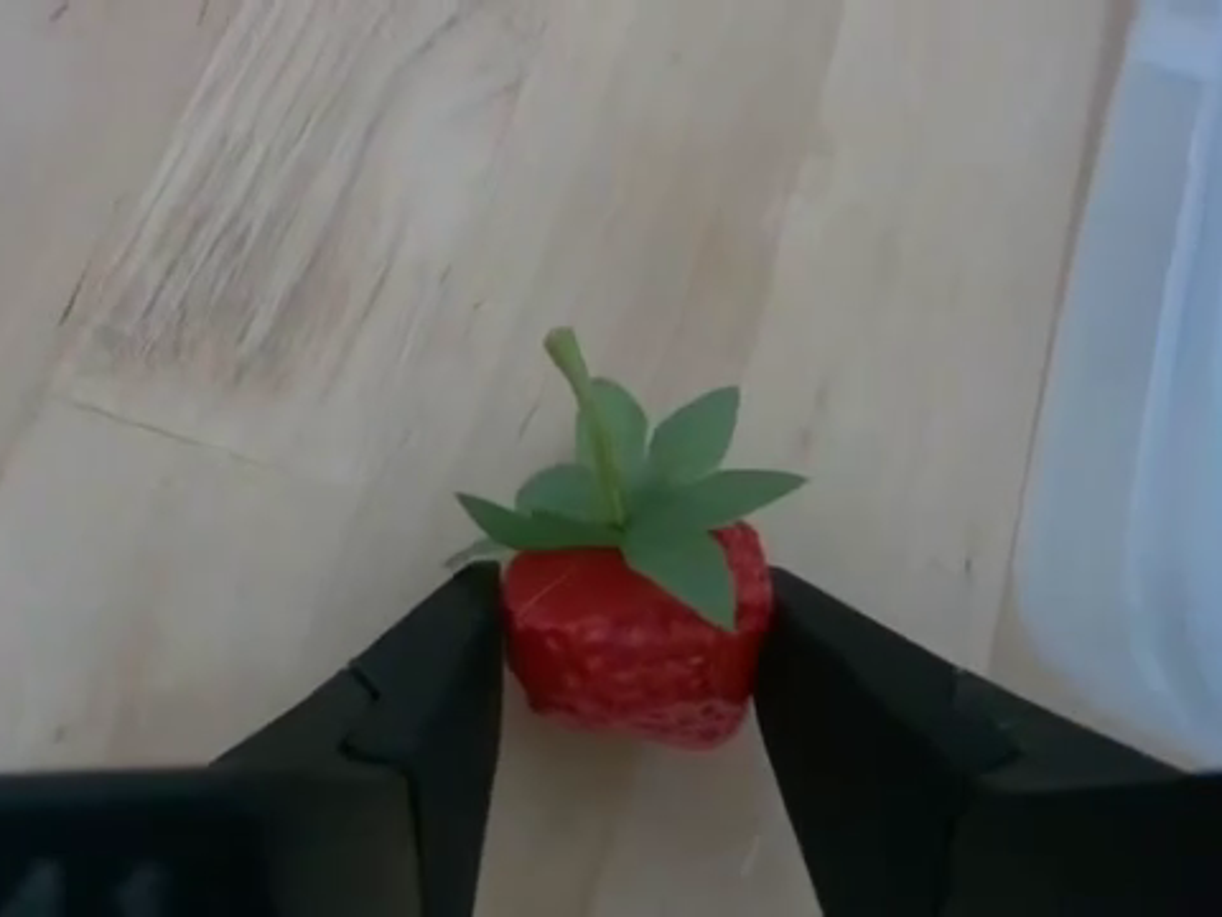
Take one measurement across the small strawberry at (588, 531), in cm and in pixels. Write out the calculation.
True size ≈ 3.8 cm
Opposite edges: (462, 496), (769, 581)
Size in pixels = √((769 - 462)² + (581 - 496)²) = 319 px
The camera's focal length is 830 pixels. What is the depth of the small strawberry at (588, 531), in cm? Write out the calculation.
Depth = focal length · true size / size in pixels = 830 · 3.8 / 319 = 9.9 cm
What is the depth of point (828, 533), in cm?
12.3
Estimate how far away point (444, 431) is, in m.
0.120
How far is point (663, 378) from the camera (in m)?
0.125
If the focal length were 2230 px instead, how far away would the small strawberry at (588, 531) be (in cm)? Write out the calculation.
Depth = focal length · true size / size in pixels = 2230 · 3.8 / 319 = 26.6 cm
